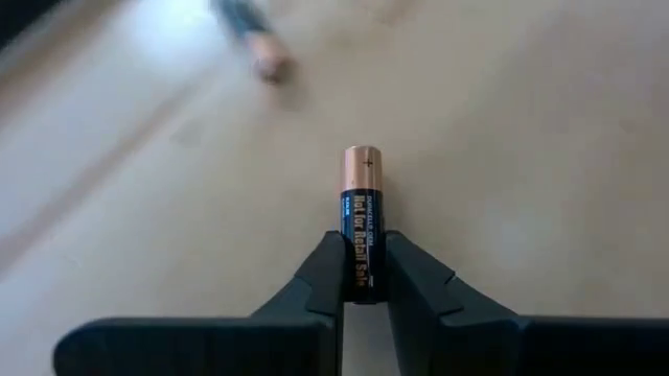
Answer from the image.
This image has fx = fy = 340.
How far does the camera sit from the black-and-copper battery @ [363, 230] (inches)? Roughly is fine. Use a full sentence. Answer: Relative to the camera, the black-and-copper battery @ [363, 230] sits at a depth of 4 inches.
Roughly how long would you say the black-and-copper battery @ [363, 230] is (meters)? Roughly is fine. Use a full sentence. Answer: Lengthwise, the black-and-copper battery @ [363, 230] comes in at around 0.05 meters.
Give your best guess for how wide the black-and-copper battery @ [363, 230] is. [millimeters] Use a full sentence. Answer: The estimated width of the black-and-copper battery @ [363, 230] is 12 millimeters.
